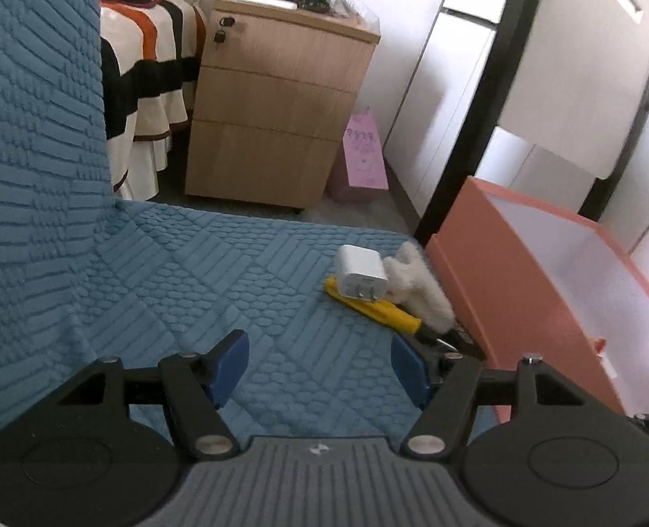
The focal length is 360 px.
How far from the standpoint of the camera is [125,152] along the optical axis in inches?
17.98

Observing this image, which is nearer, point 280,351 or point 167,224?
point 280,351

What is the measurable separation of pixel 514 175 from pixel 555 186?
0.136m

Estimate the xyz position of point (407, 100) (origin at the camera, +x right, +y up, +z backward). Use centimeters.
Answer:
(32.5, 63.1, -127.3)

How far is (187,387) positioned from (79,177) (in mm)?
274

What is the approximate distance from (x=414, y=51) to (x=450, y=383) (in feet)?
4.590

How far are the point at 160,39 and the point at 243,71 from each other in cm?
24.4

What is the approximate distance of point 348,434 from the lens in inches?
9.70

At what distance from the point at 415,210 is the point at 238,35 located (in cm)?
80.2

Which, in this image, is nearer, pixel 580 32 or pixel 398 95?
pixel 580 32

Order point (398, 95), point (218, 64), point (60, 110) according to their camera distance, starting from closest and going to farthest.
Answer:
1. point (60, 110)
2. point (218, 64)
3. point (398, 95)

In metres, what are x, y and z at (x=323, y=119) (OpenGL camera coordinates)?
(-0.002, 0.376, -0.894)

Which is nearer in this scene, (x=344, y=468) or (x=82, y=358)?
(x=344, y=468)

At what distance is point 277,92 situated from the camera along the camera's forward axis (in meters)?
0.817

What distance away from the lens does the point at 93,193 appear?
0.947 ft

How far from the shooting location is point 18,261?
7.00 inches

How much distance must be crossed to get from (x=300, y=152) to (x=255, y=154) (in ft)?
0.411

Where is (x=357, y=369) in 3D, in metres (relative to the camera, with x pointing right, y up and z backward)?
(0.028, -0.088, -0.291)

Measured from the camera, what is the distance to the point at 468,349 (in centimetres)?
31.4

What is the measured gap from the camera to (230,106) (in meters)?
0.822

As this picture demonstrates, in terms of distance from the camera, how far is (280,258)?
0.363 meters

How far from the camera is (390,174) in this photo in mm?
1380

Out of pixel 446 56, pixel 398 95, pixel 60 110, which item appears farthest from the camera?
pixel 398 95
